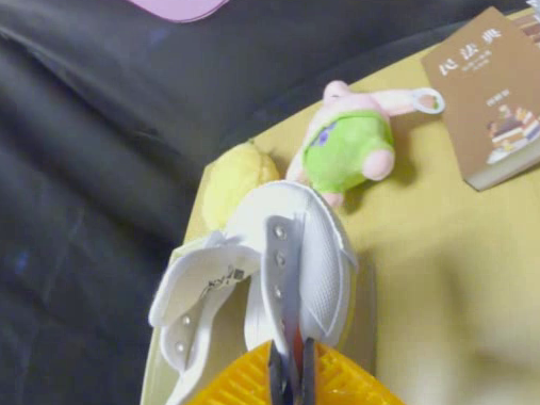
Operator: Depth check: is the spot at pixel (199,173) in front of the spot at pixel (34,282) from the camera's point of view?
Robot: nope
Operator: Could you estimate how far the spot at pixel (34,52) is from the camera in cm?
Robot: 75.3 cm
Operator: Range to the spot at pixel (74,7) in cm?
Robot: 66.2 cm
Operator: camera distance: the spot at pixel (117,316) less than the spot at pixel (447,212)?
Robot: nope
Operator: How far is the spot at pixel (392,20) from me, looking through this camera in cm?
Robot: 64.4 cm
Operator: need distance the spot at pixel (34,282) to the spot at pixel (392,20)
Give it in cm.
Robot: 107.5 cm
